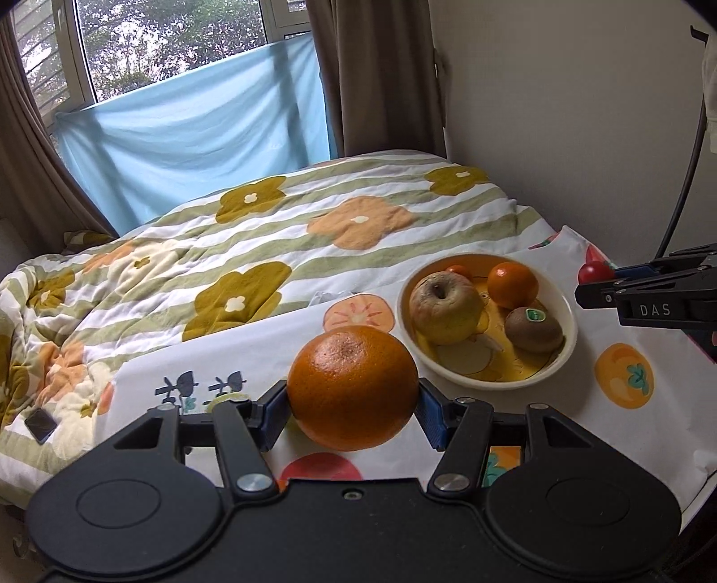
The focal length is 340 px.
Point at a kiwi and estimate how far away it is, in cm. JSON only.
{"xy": [533, 331], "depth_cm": 29.7}
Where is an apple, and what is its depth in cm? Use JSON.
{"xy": [444, 304], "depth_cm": 30.6}
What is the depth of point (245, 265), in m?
0.84
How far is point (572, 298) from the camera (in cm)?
37.1
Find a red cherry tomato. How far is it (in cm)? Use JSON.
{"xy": [593, 272], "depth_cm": 19.8}
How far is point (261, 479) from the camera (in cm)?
6.3
